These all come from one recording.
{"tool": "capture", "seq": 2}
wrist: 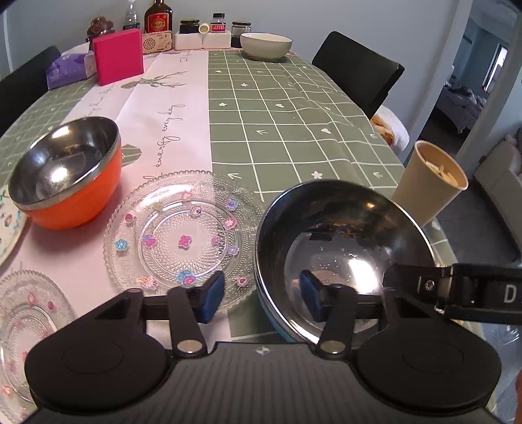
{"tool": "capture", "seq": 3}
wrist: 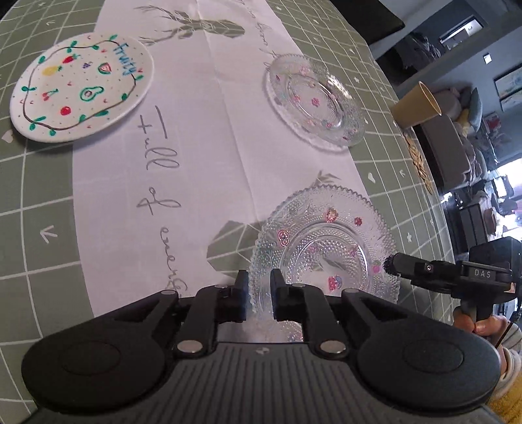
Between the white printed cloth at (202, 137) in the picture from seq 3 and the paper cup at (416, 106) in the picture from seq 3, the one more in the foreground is the white printed cloth.
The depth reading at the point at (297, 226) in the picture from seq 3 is 0.181 m.
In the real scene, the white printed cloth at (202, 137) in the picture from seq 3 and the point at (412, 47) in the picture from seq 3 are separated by 3.781 m, point to point.
